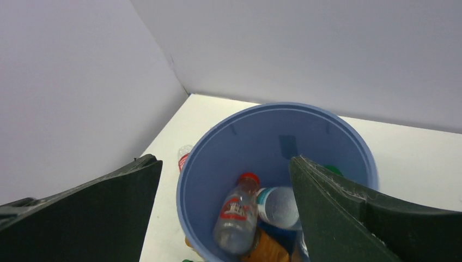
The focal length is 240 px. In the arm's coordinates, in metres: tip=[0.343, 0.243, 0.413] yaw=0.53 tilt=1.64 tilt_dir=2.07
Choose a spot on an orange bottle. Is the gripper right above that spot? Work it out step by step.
Orange bottle: at (268, 251)
Going straight down, the gripper lands: below the picture
Error right in the picture: about -0.030 m
Error up in the picture: about 0.032 m
Picture right, in the arm's axes = (cos(yaw), sin(yaw)) = (cos(0.53), sin(0.53)) = (0.863, 0.506)
Picture up, in the arm's axes = (-sin(yaw), cos(yaw)) = (-0.506, 0.863)
Move = error right * picture right + error up * picture up = -0.030 * (0.863, 0.506) + 0.032 * (-0.506, 0.863) = (-0.042, 0.012) m
New position = tip + move = (0.343, 0.243) + (-0.042, 0.012) = (0.301, 0.255) m
Length of the move = sqrt((-0.042)^2 + 0.012^2) = 0.044 m
Lined up (within 0.02 m)? 0.044 >= 0.02, so no
